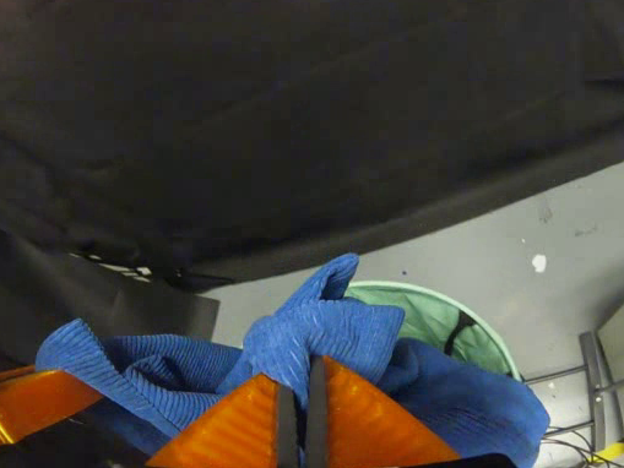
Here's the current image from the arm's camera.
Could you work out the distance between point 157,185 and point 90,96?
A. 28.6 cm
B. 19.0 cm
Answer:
A. 28.6 cm
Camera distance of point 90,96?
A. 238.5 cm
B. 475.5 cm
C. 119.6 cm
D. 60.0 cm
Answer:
D. 60.0 cm
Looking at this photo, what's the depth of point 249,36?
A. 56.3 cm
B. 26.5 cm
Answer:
A. 56.3 cm
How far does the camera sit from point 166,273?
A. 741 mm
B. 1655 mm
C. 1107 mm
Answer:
C. 1107 mm
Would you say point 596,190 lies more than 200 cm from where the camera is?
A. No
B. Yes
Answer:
A. No
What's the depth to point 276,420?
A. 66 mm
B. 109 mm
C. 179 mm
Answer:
B. 109 mm
